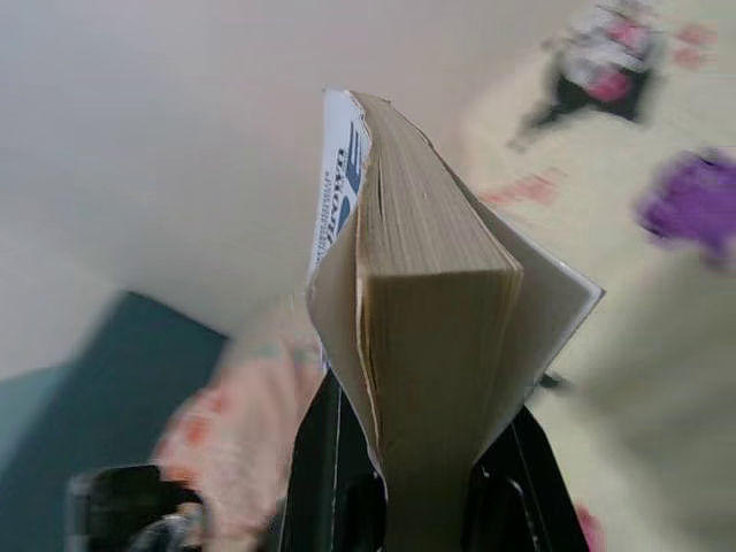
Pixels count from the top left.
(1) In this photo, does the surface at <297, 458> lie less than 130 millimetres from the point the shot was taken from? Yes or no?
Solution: yes
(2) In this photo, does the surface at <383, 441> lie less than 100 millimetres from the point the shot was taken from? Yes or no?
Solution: yes
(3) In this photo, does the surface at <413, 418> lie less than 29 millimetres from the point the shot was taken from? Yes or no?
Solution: no
